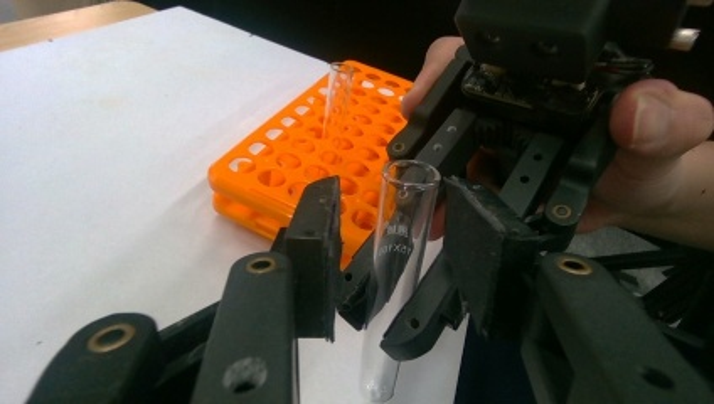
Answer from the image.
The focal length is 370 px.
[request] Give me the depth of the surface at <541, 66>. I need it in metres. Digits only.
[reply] 0.123
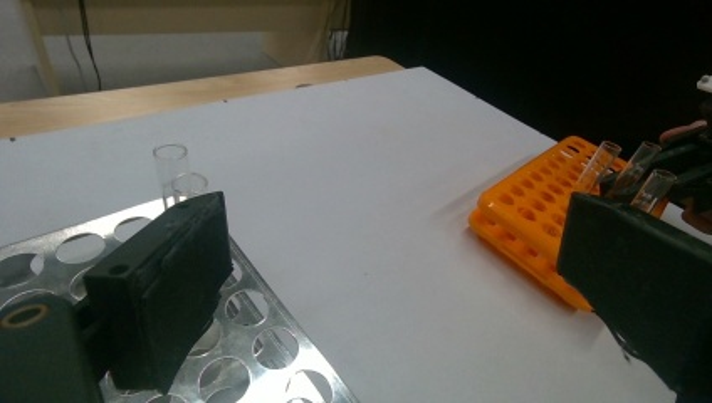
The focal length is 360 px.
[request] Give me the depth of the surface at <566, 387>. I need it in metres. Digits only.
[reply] 0.247
